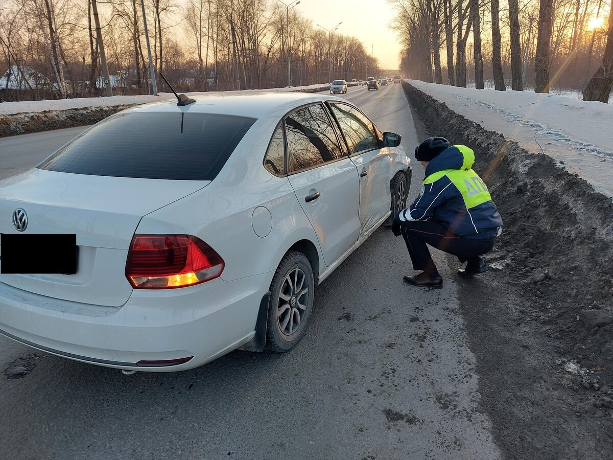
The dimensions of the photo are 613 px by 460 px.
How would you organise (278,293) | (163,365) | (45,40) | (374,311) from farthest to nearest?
(45,40) → (374,311) → (278,293) → (163,365)

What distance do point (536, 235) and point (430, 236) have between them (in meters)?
1.46

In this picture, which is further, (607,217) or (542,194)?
(542,194)

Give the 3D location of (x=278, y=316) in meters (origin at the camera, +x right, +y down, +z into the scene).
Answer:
(-0.18, 0.56, 2.77)

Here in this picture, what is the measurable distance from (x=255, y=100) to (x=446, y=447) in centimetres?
266

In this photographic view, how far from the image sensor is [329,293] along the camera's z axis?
12.5 ft

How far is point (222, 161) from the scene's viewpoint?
8.31 feet

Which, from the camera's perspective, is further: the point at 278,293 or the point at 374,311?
the point at 374,311

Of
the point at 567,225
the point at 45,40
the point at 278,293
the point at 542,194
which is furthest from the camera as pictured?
the point at 45,40

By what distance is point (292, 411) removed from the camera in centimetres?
241

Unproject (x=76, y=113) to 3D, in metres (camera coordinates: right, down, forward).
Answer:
(-9.99, -5.07, 18.41)

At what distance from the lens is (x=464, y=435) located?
222 cm

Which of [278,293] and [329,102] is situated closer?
[278,293]

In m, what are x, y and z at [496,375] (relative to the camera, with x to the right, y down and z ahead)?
(1.19, 0.92, 2.66)

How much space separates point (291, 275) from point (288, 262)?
0.53ft

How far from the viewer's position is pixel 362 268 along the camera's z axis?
434 cm

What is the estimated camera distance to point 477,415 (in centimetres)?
235

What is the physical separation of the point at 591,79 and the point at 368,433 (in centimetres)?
1709

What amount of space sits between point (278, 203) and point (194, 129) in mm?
825

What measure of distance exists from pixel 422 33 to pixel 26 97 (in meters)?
64.1

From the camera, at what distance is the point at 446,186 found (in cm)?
354

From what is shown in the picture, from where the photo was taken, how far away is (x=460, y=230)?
144 inches

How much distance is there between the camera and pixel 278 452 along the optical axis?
2141mm
